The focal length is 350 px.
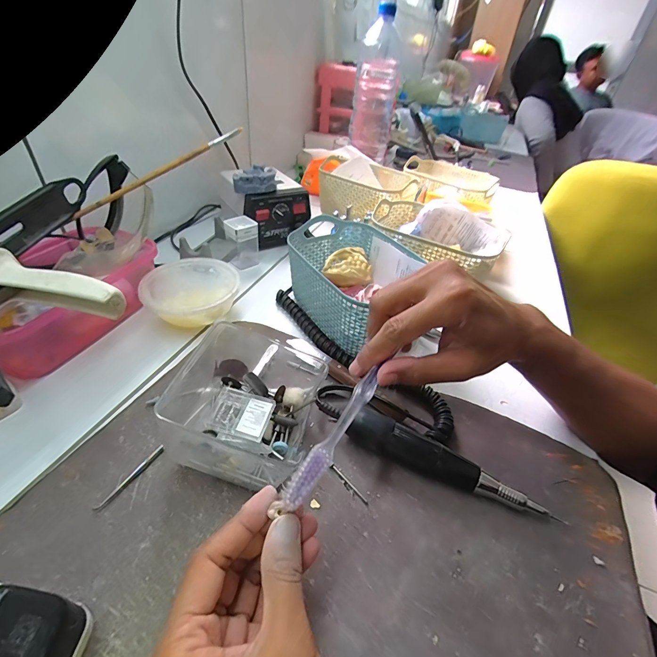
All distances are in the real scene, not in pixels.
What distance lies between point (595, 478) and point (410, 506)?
16.1cm

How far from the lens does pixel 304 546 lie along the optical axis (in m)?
0.189

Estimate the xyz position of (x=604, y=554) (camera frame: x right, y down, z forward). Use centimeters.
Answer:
(19.2, 15.7, 24.2)

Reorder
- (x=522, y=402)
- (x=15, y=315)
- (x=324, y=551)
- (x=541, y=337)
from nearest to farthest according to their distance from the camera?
(x=324, y=551)
(x=541, y=337)
(x=15, y=315)
(x=522, y=402)

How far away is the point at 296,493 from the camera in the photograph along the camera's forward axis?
0.602 feet

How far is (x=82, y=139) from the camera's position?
2.183 feet

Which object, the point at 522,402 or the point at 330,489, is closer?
the point at 330,489

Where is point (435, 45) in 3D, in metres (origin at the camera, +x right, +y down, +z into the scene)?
(0.555, -1.464, 1.802)

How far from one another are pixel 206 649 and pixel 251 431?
129 millimetres

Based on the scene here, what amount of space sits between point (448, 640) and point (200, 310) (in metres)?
0.323

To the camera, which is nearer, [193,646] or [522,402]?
[193,646]

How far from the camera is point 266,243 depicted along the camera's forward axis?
0.527m

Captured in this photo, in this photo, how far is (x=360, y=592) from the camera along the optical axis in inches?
8.42

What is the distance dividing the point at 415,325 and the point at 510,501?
6.09 inches

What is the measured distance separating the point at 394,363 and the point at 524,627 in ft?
0.566

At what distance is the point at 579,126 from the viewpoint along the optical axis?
164.4 centimetres

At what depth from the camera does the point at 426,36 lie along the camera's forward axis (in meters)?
1.766

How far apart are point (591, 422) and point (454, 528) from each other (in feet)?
0.509

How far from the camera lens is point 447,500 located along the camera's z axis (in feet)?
0.856

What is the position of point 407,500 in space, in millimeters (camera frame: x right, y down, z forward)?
(59, 128, 259)

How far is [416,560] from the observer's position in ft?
0.752

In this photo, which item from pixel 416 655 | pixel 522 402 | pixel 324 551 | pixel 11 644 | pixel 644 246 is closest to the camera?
pixel 11 644

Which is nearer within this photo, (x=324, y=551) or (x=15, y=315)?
(x=324, y=551)
